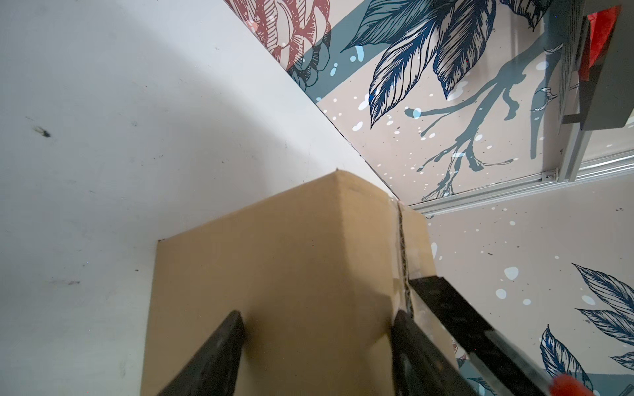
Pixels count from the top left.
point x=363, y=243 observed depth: 83 millimetres.
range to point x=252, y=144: 273 millimetres.
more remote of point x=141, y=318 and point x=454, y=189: Point x=454, y=189.
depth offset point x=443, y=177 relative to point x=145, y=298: 536 millimetres.
